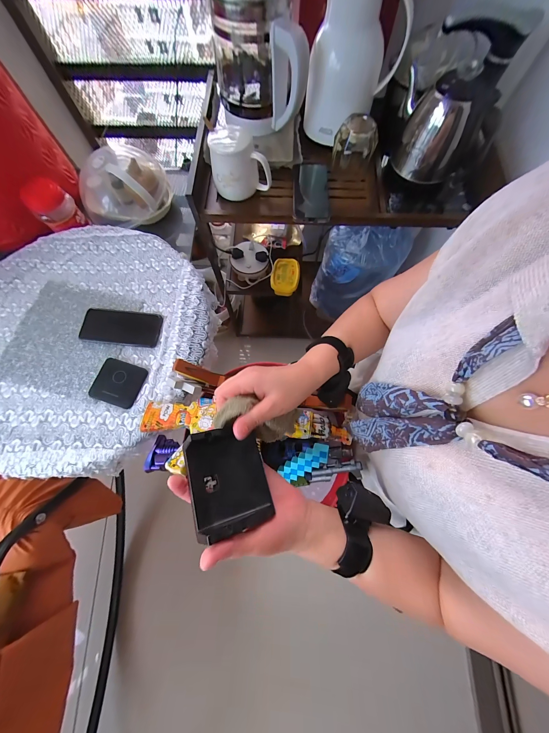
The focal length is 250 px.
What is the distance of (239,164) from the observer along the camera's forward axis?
0.481 metres

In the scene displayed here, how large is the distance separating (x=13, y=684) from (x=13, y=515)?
0.995ft

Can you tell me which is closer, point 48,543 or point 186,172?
point 48,543

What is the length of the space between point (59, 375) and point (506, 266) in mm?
717

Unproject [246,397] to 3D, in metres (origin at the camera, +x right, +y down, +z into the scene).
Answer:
(-0.033, 0.037, 0.292)

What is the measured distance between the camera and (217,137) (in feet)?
1.597

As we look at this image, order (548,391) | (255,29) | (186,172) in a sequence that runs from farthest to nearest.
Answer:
(186,172) > (255,29) > (548,391)

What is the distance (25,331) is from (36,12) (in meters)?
0.840

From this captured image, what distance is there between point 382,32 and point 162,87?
2.320ft

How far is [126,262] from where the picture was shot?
60.3 centimetres

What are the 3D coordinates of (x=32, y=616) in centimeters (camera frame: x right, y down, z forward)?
(-53.2, 55.1, 54.2)

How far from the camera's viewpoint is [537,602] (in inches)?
6.31

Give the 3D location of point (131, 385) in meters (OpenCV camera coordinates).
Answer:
(-0.291, 0.039, 0.503)

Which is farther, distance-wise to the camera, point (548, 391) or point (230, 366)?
point (230, 366)

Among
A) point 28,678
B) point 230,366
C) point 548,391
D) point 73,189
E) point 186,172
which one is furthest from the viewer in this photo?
point 230,366

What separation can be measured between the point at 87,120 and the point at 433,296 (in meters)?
1.332

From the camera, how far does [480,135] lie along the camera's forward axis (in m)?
0.462

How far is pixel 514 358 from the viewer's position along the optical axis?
0.580 ft

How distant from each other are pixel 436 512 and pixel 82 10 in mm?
1231

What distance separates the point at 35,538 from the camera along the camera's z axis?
547 mm

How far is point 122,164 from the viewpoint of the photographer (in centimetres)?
71.6

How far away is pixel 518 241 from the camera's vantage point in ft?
0.615
